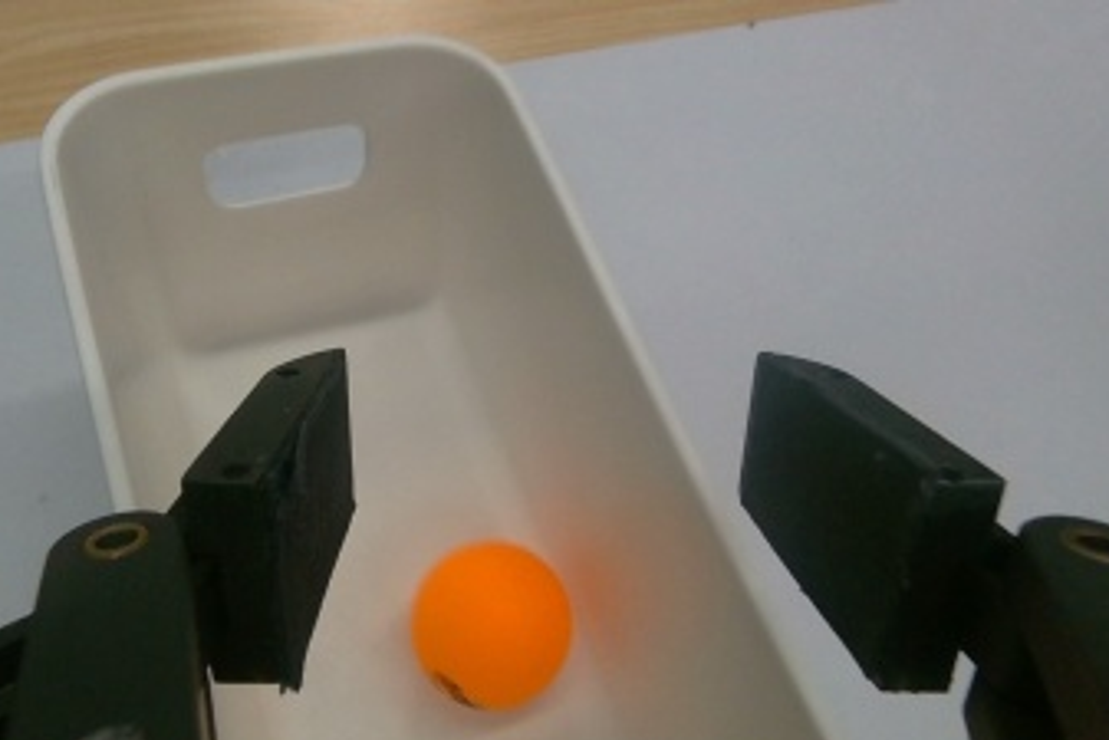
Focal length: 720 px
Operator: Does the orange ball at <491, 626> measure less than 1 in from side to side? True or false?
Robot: false
